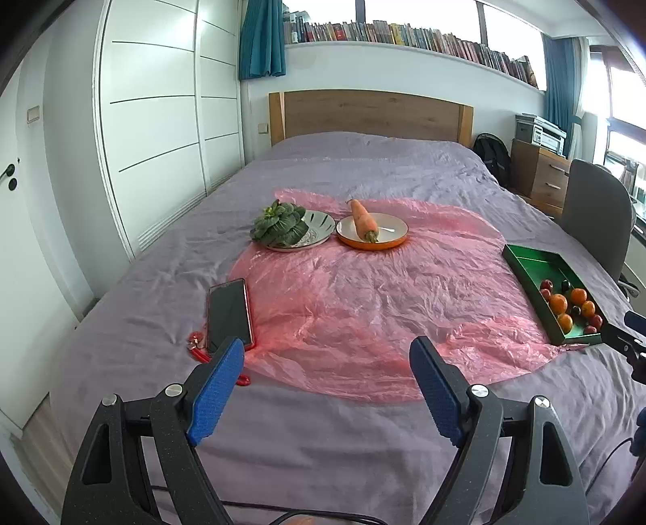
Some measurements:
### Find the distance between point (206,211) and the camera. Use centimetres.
71.8 centimeters

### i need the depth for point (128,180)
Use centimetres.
71.6 centimeters

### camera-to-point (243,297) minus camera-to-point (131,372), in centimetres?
13.6 centimeters

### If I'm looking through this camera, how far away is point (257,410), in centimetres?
24.4 centimeters

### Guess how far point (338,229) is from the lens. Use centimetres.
57.7 centimeters

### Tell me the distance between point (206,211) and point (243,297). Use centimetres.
46.8 centimeters

